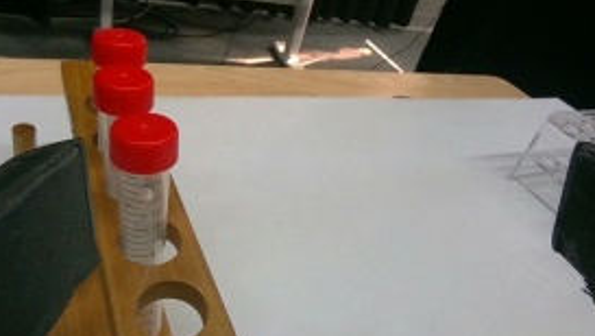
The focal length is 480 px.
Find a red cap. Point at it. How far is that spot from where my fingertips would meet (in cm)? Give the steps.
Where the fingertips would meet: at (319, 172), depth ~ 11.4 cm
Red cap: at (142, 134), depth ~ 14.3 cm
Forward = object depth - fingertip depth = 14.3 - 11.4 = 2.9 cm
Right of the fingertips ~ -5.1 cm
Down from the fingertips ~ -0.9 cm
Straight-line distance = sqrt(forward**2 + right**2 + down**2) = sqrt(2.9**2 + (-5.1)**2 + (-0.9)**2) = 5.9 cm
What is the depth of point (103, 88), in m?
0.160
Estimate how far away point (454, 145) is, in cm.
47.0
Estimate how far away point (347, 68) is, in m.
2.088
